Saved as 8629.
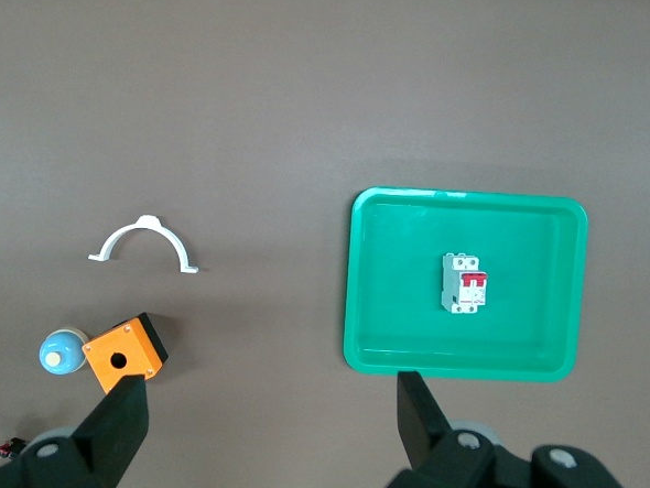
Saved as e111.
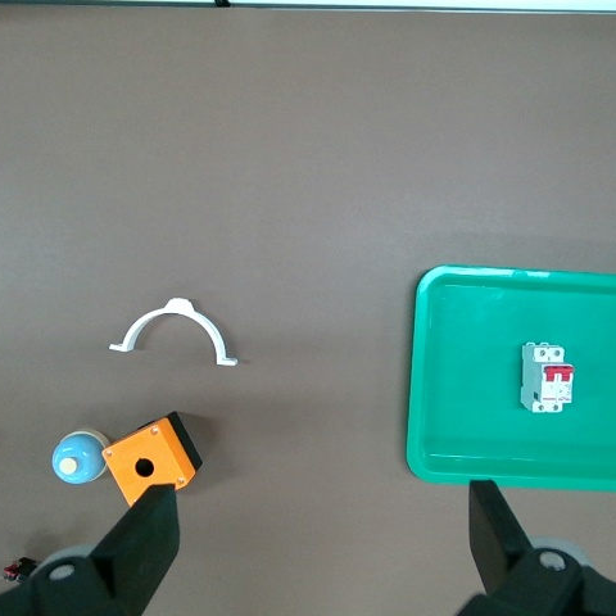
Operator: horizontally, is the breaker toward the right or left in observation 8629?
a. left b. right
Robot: b. right
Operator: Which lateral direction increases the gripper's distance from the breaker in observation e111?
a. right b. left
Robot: b. left
